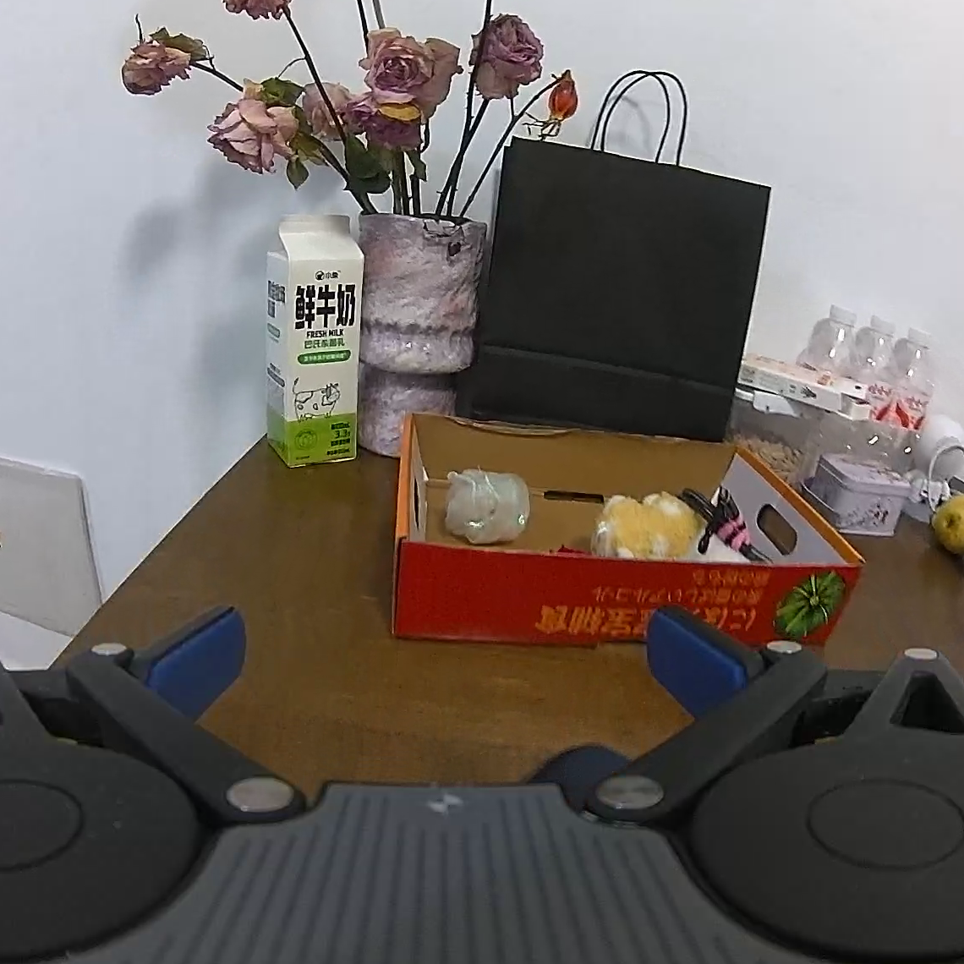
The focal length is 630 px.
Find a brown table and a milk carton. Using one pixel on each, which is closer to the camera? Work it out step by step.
Brown table: at (298, 569), depth ≈ 43.2 cm
Milk carton: at (315, 341), depth ≈ 55.0 cm
Comparison: 43.2 < 55.0
Closer: brown table
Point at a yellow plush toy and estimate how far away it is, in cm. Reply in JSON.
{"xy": [649, 527], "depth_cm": 42.4}
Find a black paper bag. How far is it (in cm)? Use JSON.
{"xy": [620, 290], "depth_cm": 55.1}
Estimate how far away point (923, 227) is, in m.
0.566
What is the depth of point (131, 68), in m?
0.428
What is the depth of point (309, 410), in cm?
57.0
